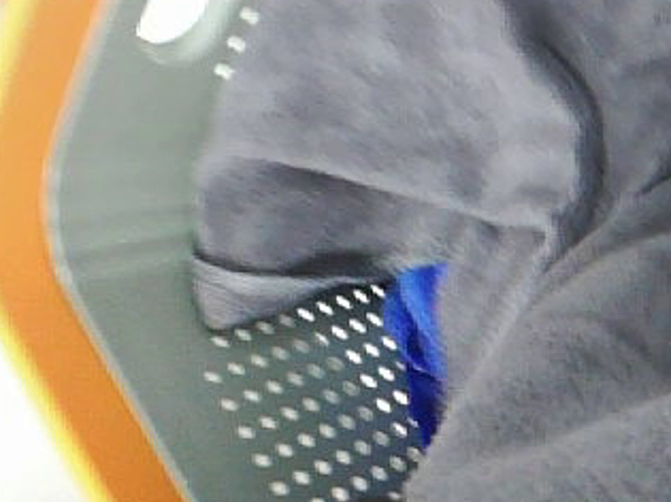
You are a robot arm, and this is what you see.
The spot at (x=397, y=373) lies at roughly 388 mm from the camera.
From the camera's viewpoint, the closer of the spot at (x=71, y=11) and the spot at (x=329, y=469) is the spot at (x=71, y=11).
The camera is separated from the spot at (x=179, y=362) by 336 mm.
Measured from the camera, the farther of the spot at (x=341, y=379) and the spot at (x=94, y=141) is the spot at (x=341, y=379).
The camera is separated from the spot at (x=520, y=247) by 297 mm.
